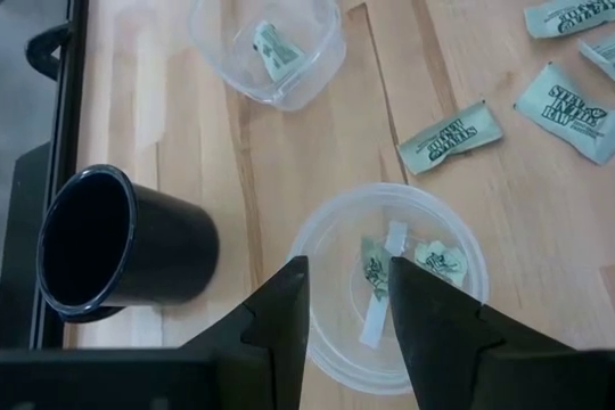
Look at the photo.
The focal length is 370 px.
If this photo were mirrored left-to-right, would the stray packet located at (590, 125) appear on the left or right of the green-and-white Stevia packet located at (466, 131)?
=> left
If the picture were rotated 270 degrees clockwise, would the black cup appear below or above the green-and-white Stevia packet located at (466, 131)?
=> below
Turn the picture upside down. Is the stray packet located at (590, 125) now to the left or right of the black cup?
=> left
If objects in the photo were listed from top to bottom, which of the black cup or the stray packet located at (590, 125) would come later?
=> the black cup
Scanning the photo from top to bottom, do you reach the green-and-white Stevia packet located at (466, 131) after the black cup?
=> no
